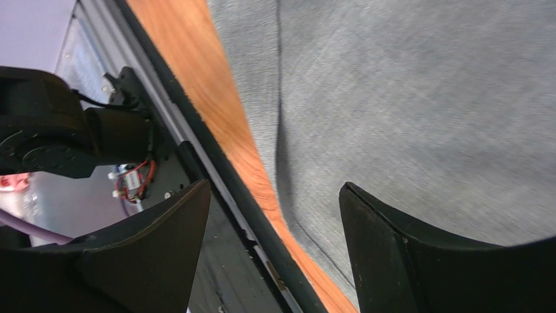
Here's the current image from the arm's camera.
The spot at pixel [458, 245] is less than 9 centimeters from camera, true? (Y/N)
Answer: Y
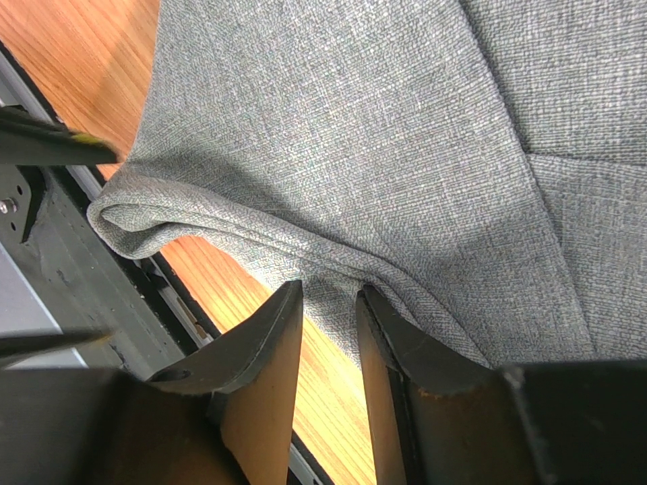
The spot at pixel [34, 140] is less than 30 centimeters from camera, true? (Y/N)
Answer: Y
